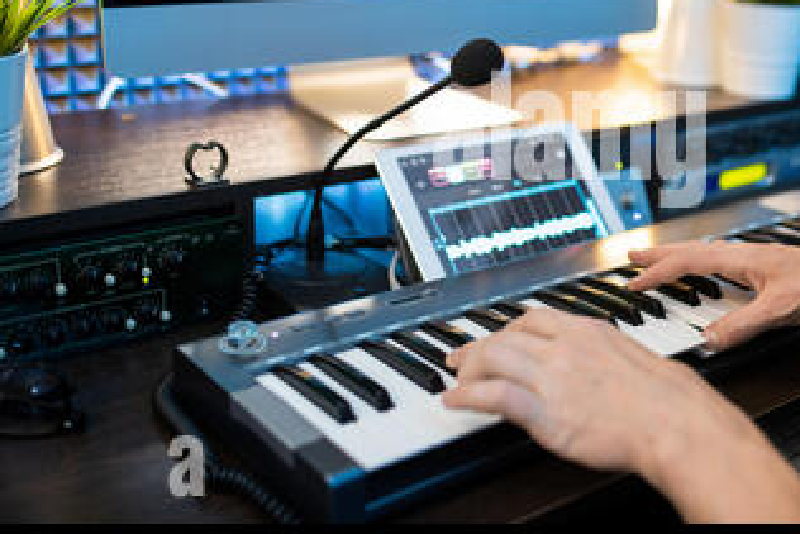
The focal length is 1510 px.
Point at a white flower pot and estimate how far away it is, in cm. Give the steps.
Position in the image: (763, 46)
Endpoints: (750, 97), (770, 6)
Apparent size = √((770 - 750)² + (97 - 6)²) = 93 px
Actual size ≈ 11.3 cm
Depth = focal length × actual size / apparent size = 1510 × 11.3 / 93 = 183.5 cm
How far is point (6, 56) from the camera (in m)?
1.276
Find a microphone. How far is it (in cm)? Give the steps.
Position in the image: (459, 74)
Endpoints: (305, 239), (492, 41)
Apparent size = √((492 - 305)² + (239 - 41)²) = 272 px
Actual size ≈ 25.7 cm
Depth = focal length × actual size / apparent size = 1510 × 25.7 / 272 = 142.7 cm
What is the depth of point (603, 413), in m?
1.097
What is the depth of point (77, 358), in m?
1.301
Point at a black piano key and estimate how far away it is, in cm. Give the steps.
Position in the image: (626, 297)
Endpoints: (581, 279), (664, 312)
Apparent size = √((664 - 581)² + (312 - 279)²) = 89 px
Actual size ≈ 7.8 cm
Depth = focal length × actual size / apparent size = 1510 × 7.8 / 89 = 132.3 cm
